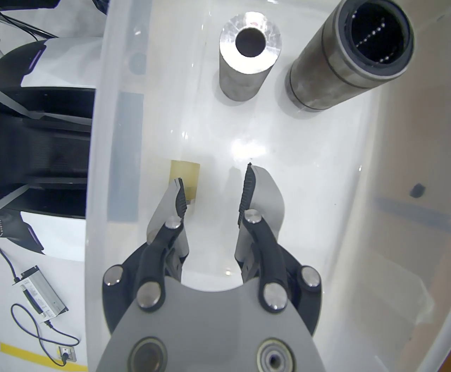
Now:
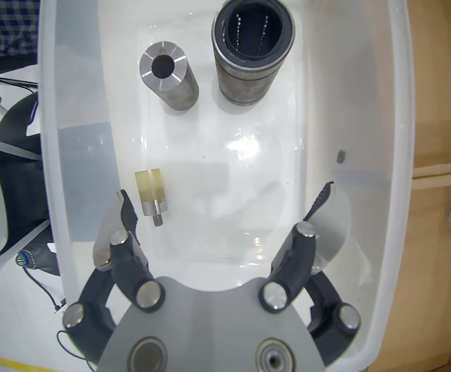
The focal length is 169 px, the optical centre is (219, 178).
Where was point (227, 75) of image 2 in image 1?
[328, 73]
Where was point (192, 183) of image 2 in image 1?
[231, 185]
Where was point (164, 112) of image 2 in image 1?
[214, 97]
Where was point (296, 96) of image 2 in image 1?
[361, 115]
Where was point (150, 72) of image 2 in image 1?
[232, 44]
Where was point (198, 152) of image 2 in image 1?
[245, 151]
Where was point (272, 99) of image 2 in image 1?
[337, 112]
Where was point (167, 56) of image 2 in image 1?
[259, 32]
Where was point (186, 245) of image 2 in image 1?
[208, 253]
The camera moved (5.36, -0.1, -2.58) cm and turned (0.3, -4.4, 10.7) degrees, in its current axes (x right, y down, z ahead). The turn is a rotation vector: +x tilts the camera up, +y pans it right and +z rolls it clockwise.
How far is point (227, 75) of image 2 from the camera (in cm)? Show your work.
Match in image 1: (328, 73)
Lens distortion: too large to triangulate
Depth ≈ 11.5 cm
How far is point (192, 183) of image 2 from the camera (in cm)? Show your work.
Match in image 1: (231, 185)
Lens distortion: small
Without the rotation = (231, 185) rotated by (-0.3, 4.4, -10.7) degrees = (245, 182)
Parallax in x = 245 − 192 = 53 px
Pixels from centre = 245 − 219 = 26 px
Depth = (focal length × move right − pixels from centre × move ahead) / parallax = (169 × 5.36 − 26 × (-2.58)) / 53 = (905.84 − (-67.08)) / 53 = 972.92 / 53 = 18.4 cm
